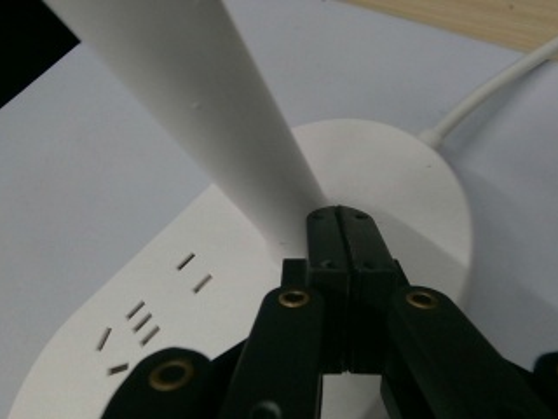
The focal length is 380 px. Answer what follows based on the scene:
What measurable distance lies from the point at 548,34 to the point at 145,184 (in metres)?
0.232

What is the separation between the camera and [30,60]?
390 millimetres

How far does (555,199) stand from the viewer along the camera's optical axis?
5.11 inches

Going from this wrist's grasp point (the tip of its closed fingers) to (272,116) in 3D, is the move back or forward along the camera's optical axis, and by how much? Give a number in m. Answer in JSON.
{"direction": "back", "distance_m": 0.032}

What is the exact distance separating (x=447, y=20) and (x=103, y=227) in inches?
9.18

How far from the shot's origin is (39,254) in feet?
0.741

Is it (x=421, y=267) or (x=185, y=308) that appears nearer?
(x=421, y=267)

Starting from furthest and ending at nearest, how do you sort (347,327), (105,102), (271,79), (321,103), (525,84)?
(105,102) > (271,79) > (321,103) > (525,84) > (347,327)

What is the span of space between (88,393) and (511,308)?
0.143 meters

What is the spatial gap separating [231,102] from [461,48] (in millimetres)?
161

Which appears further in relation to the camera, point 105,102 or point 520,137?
point 105,102

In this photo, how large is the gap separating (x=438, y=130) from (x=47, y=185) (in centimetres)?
24.4

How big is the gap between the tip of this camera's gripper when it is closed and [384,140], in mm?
45

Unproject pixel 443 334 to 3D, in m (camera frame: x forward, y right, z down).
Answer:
(0.058, 0.026, 0.019)

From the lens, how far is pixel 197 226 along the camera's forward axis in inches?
5.83

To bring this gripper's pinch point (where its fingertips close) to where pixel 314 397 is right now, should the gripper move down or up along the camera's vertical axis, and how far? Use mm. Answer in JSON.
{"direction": "down", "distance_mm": 17}

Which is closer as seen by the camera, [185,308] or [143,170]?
[185,308]

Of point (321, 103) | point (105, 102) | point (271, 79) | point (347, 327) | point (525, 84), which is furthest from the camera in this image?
point (105, 102)

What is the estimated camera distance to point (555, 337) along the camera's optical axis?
0.110 meters

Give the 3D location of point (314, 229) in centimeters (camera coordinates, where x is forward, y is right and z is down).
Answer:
(8.5, 0.8, 0.5)

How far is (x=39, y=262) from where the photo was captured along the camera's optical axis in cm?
22.2

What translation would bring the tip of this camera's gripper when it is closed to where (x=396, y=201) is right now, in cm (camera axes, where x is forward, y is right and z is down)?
(0.8, 2.3, -0.9)

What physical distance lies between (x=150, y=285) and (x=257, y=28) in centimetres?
19.3

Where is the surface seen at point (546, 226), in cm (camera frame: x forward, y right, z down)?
(12.7, 9.3, 0.6)

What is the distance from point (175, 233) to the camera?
151mm

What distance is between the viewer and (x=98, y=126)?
0.271 metres

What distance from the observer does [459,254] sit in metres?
0.104
